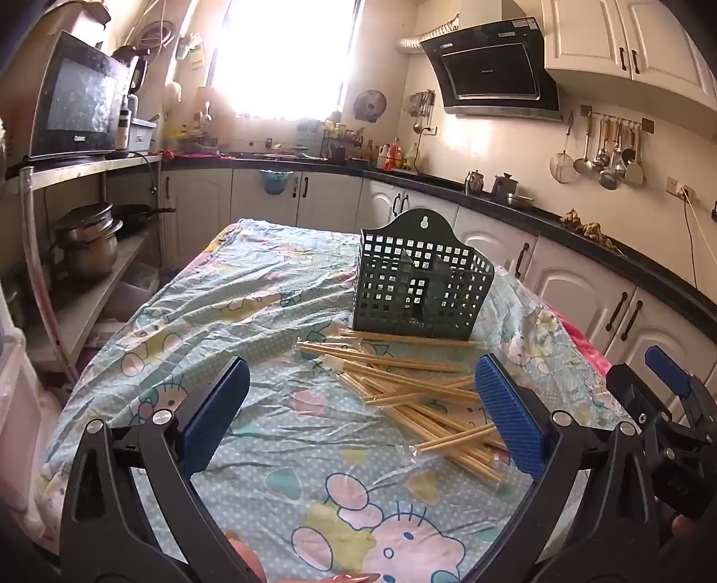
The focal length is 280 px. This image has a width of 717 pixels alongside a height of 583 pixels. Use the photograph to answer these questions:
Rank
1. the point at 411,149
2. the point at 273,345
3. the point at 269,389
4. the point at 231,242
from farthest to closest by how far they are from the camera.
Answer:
the point at 411,149, the point at 231,242, the point at 273,345, the point at 269,389

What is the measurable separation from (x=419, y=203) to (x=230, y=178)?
3.377 ft

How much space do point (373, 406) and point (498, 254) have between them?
0.883 m

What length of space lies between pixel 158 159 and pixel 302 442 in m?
1.507

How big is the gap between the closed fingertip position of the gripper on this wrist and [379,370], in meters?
0.181

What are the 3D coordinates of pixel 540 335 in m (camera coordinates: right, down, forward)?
(0.331, 0.090, 0.418)

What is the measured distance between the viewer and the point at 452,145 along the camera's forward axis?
1.707 meters

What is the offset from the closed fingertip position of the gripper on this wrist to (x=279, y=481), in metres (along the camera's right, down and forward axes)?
(-0.058, 0.111, 0.032)

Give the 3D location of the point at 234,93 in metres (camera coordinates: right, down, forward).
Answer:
(-0.930, -1.451, 1.553)

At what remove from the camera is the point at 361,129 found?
6.736 ft

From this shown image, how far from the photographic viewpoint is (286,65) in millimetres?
1621

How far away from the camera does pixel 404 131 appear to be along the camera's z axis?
2.099 m

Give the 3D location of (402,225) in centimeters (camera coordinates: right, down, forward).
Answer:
(6.2, -8.5, 37.8)

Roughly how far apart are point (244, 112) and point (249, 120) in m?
0.091

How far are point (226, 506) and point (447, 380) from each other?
0.258 m

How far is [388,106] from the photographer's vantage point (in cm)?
204.8

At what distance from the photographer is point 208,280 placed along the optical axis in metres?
0.415

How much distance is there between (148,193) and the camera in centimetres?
113.3

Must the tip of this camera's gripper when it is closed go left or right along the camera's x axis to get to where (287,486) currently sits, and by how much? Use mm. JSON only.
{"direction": "left", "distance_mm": 52}

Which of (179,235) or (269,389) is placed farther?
(179,235)

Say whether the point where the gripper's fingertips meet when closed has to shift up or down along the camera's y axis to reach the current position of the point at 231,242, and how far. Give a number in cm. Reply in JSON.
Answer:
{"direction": "up", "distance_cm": 13.6}

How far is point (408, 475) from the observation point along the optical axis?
182 mm

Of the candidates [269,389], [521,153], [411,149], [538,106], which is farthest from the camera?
[411,149]

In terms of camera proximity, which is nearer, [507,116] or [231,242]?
[231,242]

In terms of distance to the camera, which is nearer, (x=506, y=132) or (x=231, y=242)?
(x=231, y=242)

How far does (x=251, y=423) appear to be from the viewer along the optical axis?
0.206 m

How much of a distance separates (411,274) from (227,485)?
11.51 inches
